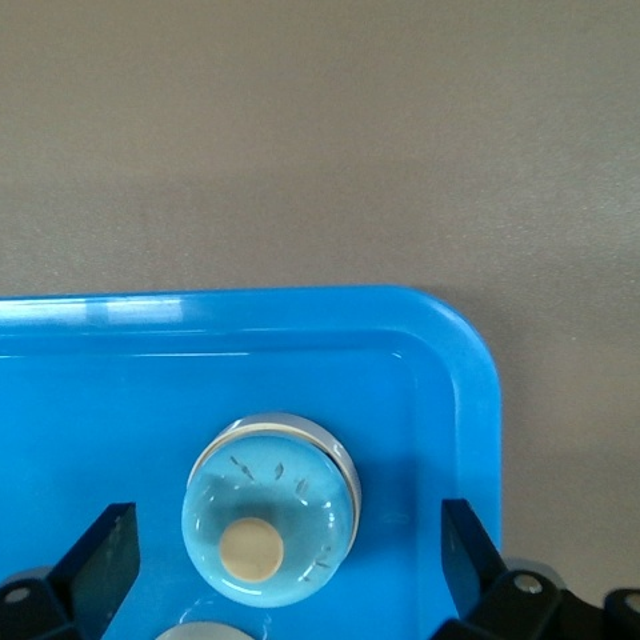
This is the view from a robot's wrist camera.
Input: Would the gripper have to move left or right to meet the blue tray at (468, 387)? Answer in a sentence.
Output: For the blue tray at (468, 387), it's right.
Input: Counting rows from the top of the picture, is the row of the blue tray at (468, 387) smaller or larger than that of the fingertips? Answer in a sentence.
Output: The row number is smaller for the blue tray at (468, 387).
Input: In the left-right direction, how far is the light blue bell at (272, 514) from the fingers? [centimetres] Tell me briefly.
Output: Maybe 0.5 cm to the left.
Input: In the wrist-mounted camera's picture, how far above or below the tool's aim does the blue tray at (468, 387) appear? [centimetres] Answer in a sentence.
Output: The blue tray at (468, 387) is 4.1 cm up.
